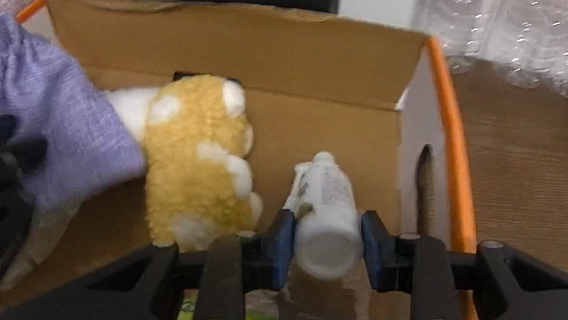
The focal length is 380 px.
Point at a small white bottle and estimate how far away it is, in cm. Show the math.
Position in the image: (328, 210)
Edges: (298, 221), (357, 210)
Span in the image = sqrt((357 - 298)**2 + (221 - 210)**2) = 60 px
Physical span ~ 2.2 cm
Depth = focal length * physical span / span in the image = 380 * 2.2 / 60 = 13.9 cm
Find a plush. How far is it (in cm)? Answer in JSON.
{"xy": [196, 157], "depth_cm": 16.8}
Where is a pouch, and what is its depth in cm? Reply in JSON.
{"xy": [58, 112], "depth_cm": 15.5}
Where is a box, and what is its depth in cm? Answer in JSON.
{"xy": [247, 46], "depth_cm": 26.5}
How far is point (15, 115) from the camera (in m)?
0.139
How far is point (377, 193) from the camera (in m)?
0.232
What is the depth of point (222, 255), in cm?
8.4
